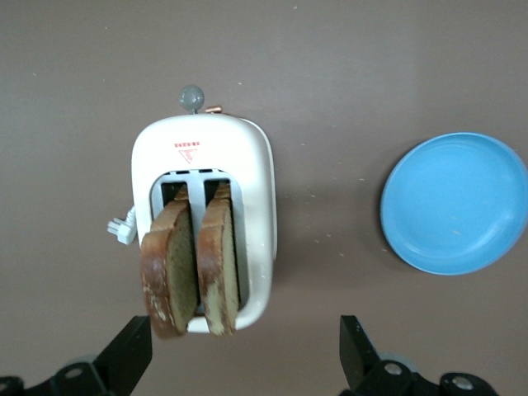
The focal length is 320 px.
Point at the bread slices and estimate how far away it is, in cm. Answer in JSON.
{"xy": [187, 267], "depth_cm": 30.0}
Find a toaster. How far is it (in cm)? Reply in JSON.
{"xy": [252, 198], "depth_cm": 30.4}
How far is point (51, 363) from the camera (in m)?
0.535
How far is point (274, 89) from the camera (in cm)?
43.5
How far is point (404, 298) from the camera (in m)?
0.485
